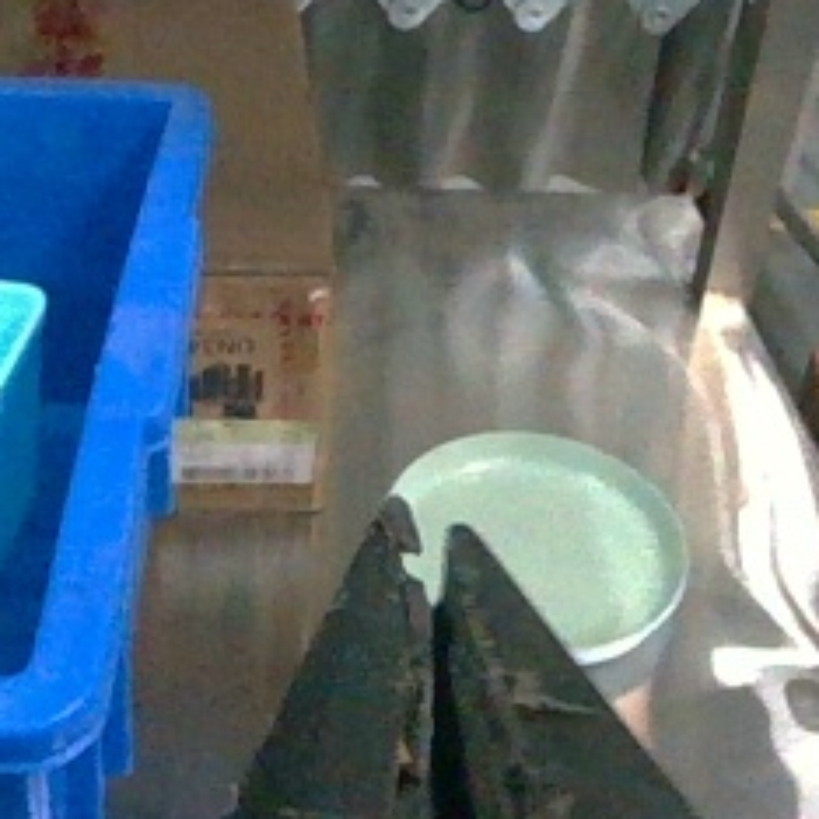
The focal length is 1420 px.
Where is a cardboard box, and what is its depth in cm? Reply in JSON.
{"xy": [222, 40], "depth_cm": 108.6}
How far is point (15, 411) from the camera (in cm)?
56.7
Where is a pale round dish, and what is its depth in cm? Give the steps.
Pixel: (582, 530)
Endpoints: (401, 478), (679, 594)
Apparent size = sqrt((679 - 401)^2 + (594 - 478)^2) = 301 px
Physical size ≈ 18.3 cm
Depth = focal length * physical size / apparent size = 1420 * 18.3 / 301 = 86.3 cm
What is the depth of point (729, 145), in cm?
104.9
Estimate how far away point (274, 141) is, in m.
0.952
